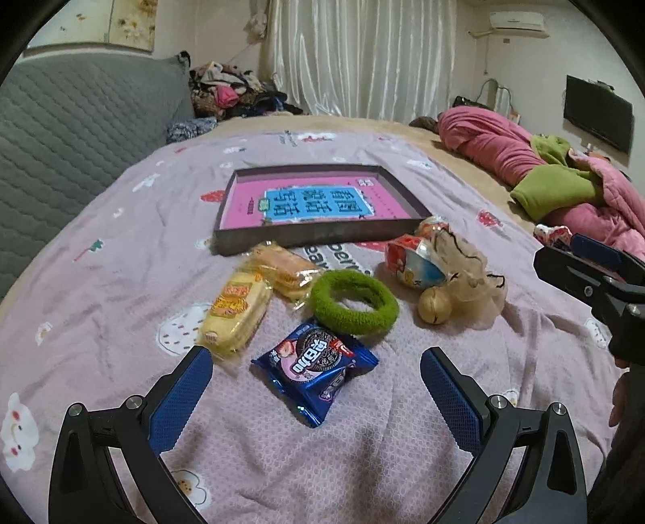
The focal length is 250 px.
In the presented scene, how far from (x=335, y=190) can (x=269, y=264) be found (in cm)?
25.4

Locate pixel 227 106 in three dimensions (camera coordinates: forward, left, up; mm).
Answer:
(1332, 625, 1163)

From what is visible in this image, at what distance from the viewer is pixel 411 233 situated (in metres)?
0.330

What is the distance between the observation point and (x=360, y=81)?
200.3cm

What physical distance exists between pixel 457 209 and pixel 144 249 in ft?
1.740

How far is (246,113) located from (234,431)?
191.5cm

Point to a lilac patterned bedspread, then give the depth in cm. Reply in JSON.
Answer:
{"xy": [120, 250], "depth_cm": 27.6}

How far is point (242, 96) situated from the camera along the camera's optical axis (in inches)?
55.88

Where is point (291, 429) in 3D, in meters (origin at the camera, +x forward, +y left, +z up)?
(0.141, 0.018, -0.101)

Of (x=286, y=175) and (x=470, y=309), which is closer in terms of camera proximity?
(x=470, y=309)

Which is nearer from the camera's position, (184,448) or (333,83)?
(184,448)

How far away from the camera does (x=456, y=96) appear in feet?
7.200

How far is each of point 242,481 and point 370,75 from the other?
2976mm

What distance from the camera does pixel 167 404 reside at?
65 millimetres

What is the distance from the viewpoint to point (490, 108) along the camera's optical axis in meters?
2.176

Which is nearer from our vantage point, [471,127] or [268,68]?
[471,127]

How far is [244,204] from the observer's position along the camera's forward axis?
1.276ft

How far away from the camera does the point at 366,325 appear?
18.4 cm
